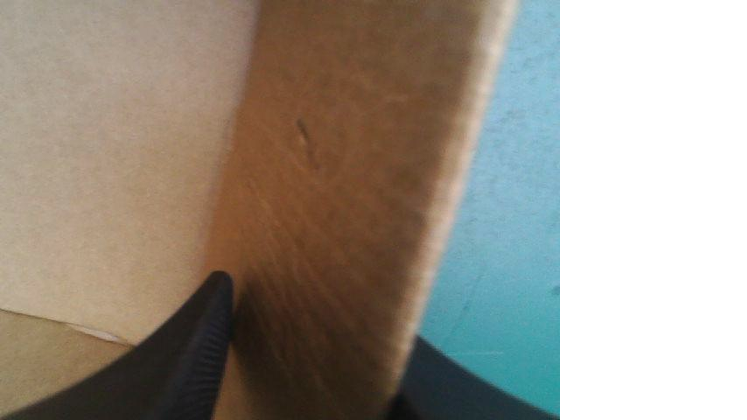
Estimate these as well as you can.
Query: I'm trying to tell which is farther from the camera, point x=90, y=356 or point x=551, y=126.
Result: point x=90, y=356
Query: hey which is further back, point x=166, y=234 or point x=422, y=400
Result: point x=166, y=234
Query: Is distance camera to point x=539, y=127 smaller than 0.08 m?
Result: no
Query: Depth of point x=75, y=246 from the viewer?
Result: 0.190 m
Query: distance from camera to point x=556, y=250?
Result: 0.179 m
